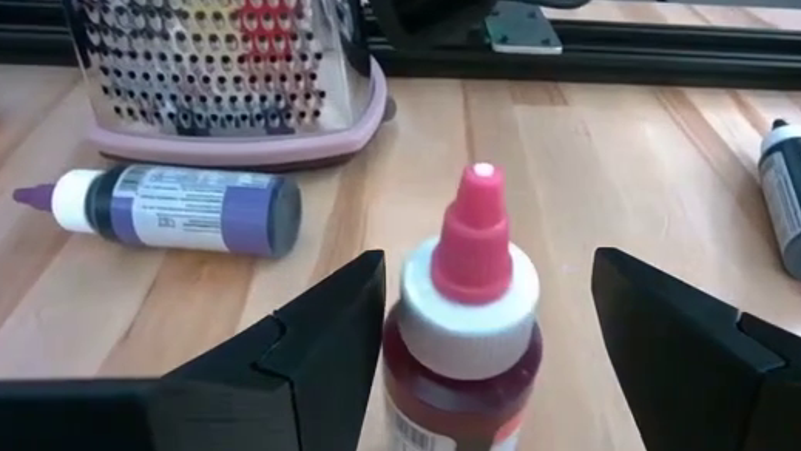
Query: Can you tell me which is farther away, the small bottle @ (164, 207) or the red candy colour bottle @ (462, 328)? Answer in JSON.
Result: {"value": "small bottle"}
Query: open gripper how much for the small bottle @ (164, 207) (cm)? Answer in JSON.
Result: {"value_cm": 3.4}
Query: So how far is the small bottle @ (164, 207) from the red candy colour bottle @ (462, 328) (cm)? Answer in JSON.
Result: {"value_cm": 16.9}
